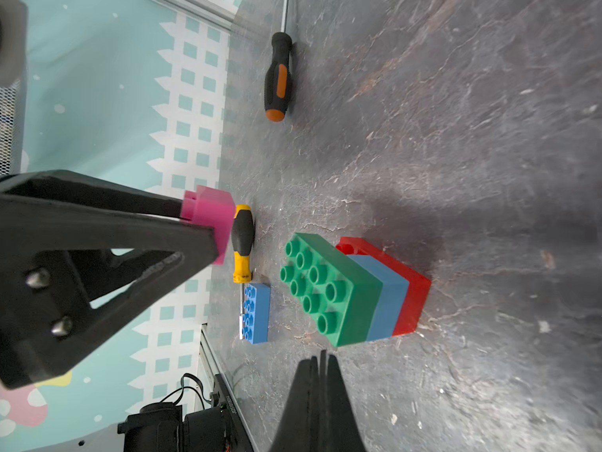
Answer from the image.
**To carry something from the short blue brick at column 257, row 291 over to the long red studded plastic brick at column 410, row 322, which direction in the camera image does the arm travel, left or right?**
right

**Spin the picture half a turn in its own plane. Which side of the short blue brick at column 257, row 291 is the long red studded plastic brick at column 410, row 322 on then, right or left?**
left

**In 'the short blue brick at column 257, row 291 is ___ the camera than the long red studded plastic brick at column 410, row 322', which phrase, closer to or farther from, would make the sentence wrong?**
closer to

